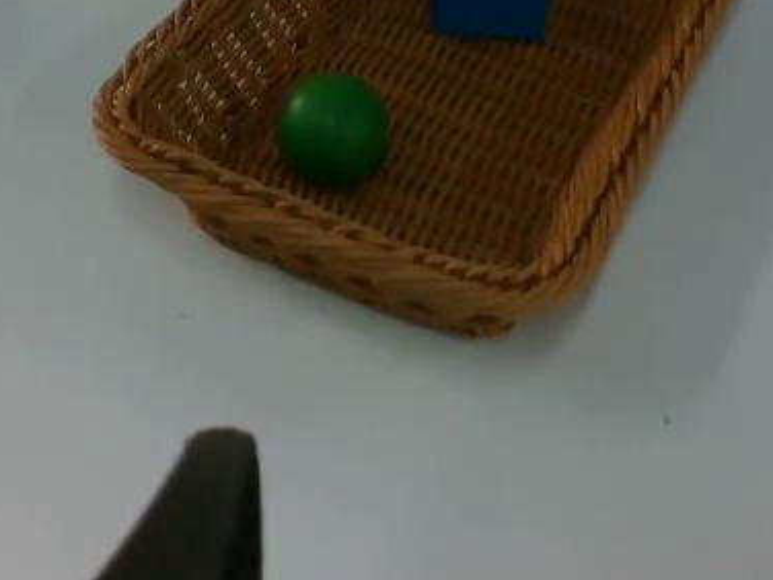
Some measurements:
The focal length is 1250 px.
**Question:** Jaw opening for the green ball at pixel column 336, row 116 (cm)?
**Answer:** 4.2 centimetres

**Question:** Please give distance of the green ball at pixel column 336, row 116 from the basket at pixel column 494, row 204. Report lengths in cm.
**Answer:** 7.2 centimetres

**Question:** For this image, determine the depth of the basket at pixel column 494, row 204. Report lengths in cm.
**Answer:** 48.9 centimetres

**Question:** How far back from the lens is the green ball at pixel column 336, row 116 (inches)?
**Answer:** 18.6 inches

